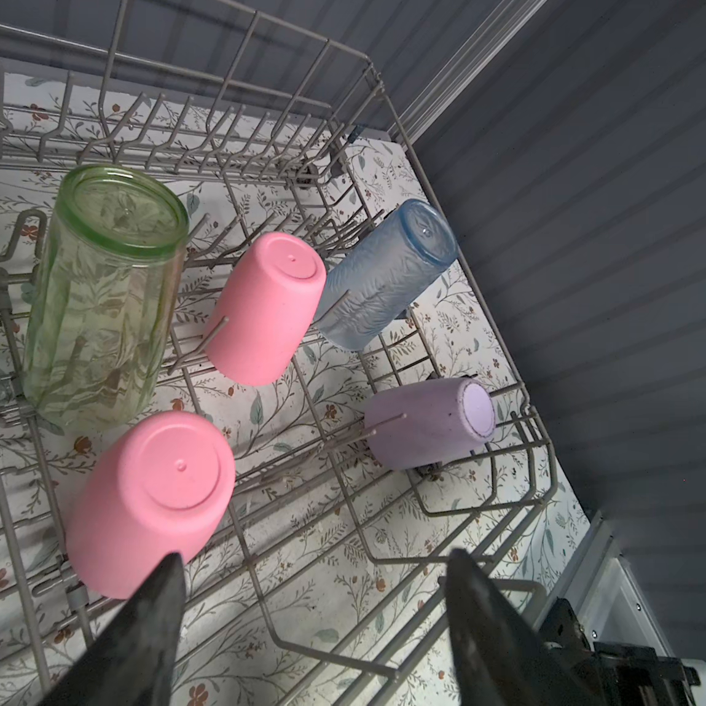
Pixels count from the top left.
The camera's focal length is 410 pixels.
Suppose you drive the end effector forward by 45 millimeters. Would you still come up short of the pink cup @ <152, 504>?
yes
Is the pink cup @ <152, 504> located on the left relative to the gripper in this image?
yes
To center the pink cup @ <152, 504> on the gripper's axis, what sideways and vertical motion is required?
72 millimeters left; 60 millimeters down
